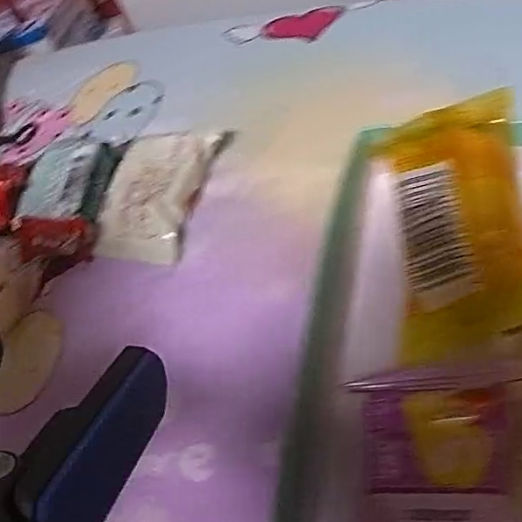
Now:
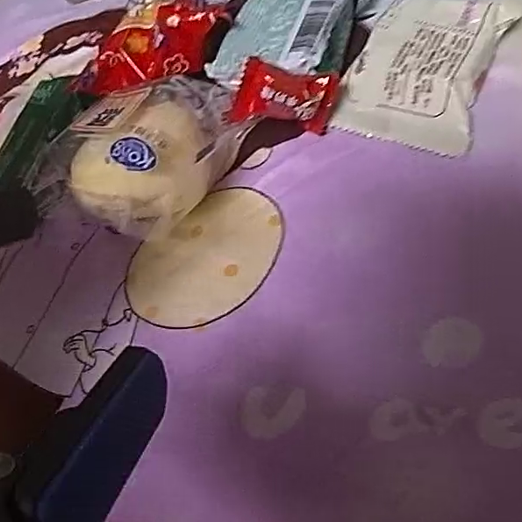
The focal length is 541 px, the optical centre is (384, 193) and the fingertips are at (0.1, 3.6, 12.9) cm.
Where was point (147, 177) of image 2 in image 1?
out of view
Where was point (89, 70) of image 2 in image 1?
out of view
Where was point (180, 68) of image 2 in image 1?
out of view
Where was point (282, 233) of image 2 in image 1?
[62, 340]
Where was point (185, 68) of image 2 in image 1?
out of view
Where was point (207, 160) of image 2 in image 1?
[6, 295]
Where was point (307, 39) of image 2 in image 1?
[70, 190]
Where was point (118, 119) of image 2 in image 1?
out of view
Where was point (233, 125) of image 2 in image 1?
[23, 267]
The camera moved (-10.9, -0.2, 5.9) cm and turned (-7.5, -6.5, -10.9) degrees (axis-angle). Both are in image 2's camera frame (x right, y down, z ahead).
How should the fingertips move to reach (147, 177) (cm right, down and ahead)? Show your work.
Same point in image 1: out of view, so can't triangulate
Depth: about 17.3 cm
Right of the camera: about -8.1 cm
Down from the camera: about -0.6 cm
Offset = (right, down, depth) - fingertips = (-8.1, -0.6, 17.3) - (0.1, 3.6, 12.9) = (-8.2, -4.2, 4.4) cm
Between the fingers? no
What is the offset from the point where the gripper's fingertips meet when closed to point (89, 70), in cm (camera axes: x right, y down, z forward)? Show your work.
Same point in image 1: out of view, so can't triangulate
Depth: about 22.6 cm
Right of the camera: about -14.1 cm
Down from the camera: about -5.9 cm
Offset = (right, down, depth) - fingertips = (-14.1, -5.9, 22.6) - (0.1, 3.6, 12.9) = (-14.2, -9.5, 9.7) cm
Between the fingers? no
